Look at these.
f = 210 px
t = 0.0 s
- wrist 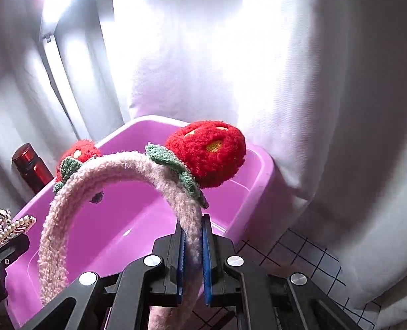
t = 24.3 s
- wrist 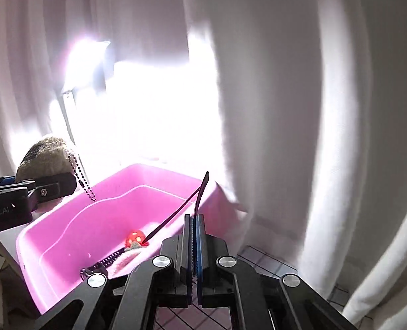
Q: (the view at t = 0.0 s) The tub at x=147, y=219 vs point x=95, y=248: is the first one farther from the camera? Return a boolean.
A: true
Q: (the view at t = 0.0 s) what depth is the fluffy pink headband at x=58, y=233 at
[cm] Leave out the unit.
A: 11.3
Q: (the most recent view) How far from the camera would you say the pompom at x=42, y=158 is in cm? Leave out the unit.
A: 12.5
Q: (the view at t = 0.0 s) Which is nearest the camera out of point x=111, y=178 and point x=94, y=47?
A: point x=111, y=178
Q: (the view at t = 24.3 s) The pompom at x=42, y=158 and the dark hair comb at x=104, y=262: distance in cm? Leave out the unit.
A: 37.9
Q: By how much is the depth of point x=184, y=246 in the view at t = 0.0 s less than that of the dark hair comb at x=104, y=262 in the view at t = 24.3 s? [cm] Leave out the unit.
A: 31.0
